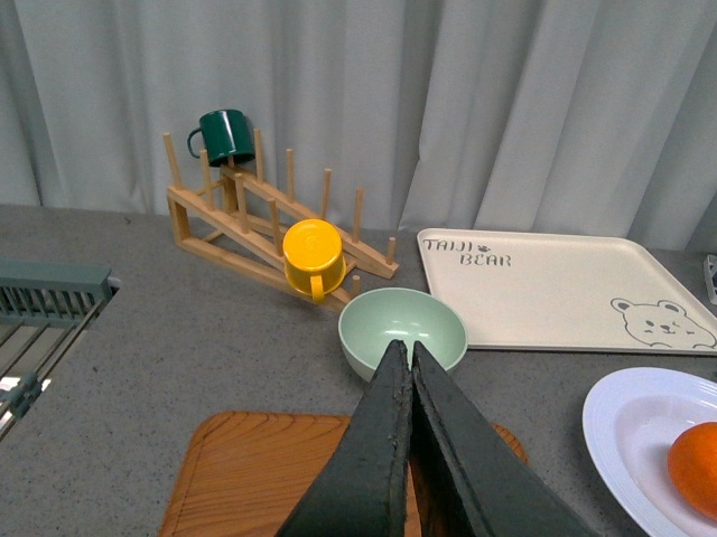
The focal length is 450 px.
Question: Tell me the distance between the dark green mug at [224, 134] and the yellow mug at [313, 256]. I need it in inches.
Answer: It's about 11.1in.

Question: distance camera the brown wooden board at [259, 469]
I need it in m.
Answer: Close to 0.376m.

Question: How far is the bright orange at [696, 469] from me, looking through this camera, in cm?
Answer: Around 36.0cm.

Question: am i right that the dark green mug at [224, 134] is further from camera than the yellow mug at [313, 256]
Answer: yes

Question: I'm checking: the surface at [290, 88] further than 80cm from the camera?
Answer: no

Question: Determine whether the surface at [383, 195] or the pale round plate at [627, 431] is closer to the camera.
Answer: The pale round plate at [627, 431] is closest.

